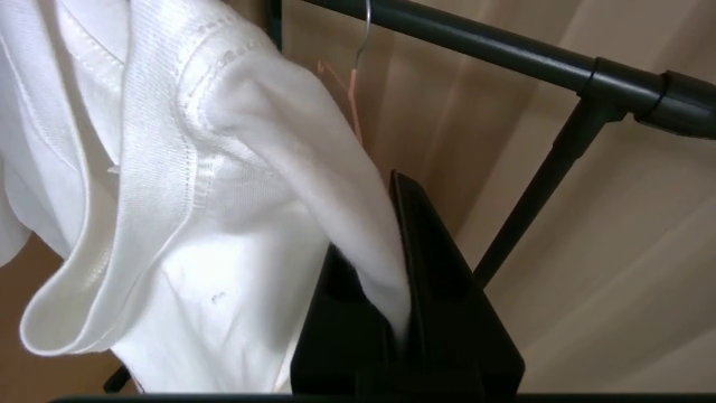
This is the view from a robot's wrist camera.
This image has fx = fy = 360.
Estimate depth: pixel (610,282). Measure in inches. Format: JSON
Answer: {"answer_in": 22}
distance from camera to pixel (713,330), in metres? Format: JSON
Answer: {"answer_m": 0.54}
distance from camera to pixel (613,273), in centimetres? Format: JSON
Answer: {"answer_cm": 55}
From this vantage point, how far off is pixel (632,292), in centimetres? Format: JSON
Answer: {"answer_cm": 55}
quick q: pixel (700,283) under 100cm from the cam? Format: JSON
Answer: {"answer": true}
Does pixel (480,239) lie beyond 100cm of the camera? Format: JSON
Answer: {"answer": false}
